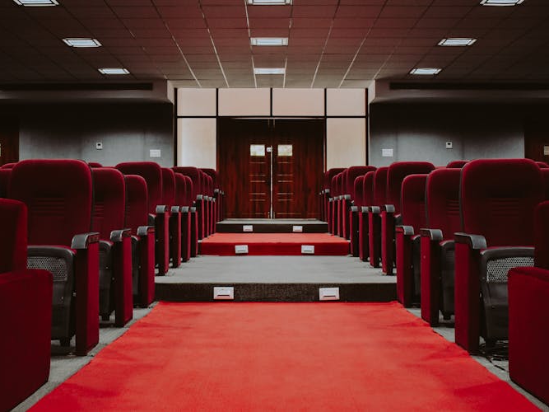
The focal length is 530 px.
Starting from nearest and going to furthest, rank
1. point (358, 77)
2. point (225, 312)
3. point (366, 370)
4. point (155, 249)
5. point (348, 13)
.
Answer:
point (366, 370) < point (225, 312) < point (155, 249) < point (348, 13) < point (358, 77)

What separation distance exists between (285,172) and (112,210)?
7771mm

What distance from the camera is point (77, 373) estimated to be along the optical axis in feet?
6.33

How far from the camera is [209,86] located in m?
10.1

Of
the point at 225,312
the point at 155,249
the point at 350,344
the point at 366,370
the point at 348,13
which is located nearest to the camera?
the point at 366,370

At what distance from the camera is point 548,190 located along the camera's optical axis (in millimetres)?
2797

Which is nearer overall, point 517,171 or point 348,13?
point 517,171

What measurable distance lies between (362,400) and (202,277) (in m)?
2.16

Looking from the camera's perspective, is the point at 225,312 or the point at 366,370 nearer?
the point at 366,370

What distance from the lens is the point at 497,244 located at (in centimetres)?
237

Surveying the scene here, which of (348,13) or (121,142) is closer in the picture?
(348,13)

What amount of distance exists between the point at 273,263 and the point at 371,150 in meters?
6.14

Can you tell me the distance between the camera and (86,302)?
2.18 metres

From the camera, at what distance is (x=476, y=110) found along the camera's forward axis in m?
10.4

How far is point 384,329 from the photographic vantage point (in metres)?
2.66

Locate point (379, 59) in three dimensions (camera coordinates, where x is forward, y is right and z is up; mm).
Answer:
(8304, 1657, 2299)

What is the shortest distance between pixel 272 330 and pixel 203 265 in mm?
1832

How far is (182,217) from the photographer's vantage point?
453 centimetres

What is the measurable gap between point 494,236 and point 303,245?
3.00 m

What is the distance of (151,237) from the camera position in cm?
321

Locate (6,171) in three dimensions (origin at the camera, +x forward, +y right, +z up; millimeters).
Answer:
(2794, -1434, 182)

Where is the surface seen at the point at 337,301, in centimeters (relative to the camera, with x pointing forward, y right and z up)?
(340, 41, -61)

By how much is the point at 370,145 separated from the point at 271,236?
4363mm
